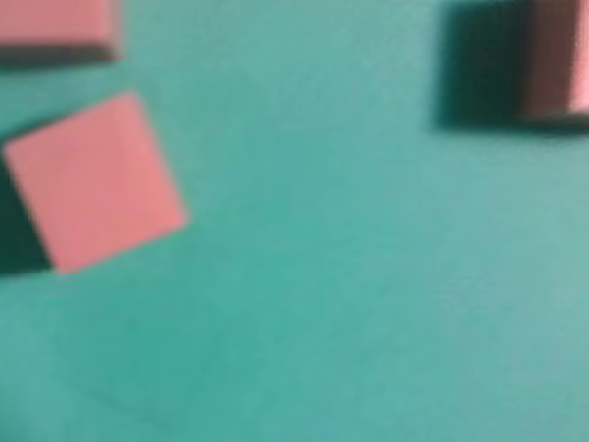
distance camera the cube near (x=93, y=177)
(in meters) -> approx. 0.17 meters
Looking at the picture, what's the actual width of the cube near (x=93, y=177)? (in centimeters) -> approx. 3 centimeters
